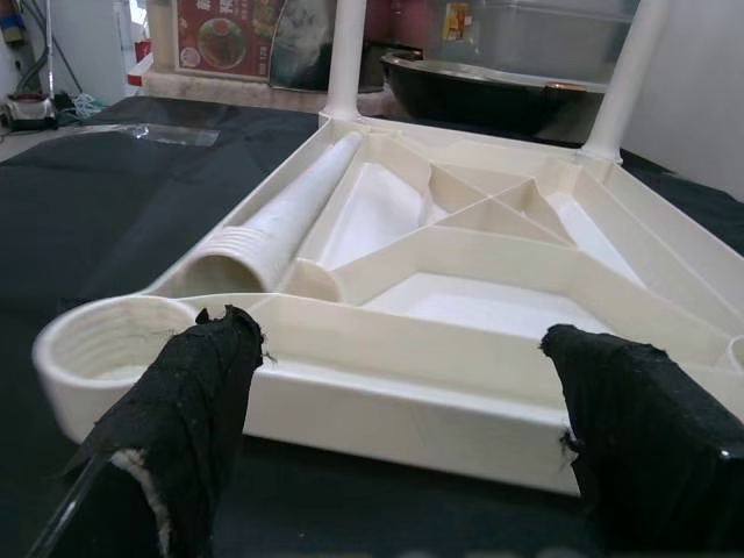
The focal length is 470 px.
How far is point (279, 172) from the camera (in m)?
0.325
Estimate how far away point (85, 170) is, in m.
0.396
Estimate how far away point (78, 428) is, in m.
0.139
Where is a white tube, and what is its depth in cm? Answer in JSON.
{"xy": [350, 57], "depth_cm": 51.0}
